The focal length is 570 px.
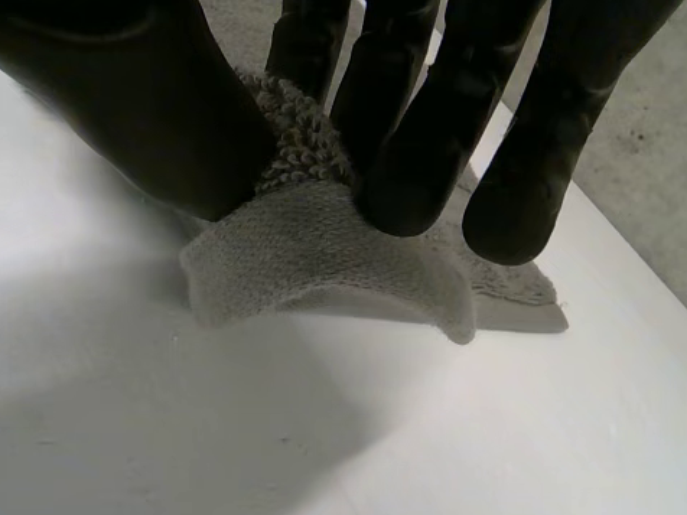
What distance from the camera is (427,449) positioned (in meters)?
0.198

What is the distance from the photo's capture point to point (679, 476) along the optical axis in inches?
12.13

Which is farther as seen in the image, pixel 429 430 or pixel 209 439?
pixel 429 430

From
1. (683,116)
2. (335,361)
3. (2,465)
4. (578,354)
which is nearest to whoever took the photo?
(2,465)

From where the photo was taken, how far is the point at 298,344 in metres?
0.191

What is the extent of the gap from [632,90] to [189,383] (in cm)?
59.7

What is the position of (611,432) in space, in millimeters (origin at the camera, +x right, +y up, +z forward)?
(136, -89, 290)

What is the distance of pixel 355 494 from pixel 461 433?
63 millimetres

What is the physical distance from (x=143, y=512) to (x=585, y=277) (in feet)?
1.243

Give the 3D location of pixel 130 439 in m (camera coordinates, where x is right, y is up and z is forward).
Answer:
(-0.052, -0.044, 0.135)

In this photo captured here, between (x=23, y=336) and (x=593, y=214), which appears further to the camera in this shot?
(x=593, y=214)

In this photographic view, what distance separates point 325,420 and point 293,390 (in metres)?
0.014

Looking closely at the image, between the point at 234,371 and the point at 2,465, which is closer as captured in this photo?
the point at 2,465

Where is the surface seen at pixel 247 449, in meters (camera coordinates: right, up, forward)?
(-0.026, -0.052, 0.153)

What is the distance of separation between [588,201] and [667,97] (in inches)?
4.91

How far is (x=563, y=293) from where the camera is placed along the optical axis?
14.63 inches

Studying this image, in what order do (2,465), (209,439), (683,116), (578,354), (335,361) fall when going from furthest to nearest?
(683,116) → (578,354) → (335,361) → (209,439) → (2,465)

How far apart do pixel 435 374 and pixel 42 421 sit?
0.147m

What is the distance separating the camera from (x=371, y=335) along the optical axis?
0.721 ft

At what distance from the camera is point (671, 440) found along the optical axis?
331 mm

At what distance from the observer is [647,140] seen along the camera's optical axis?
1.954ft

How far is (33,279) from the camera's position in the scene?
0.146 meters

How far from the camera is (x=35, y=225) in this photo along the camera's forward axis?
0.513ft
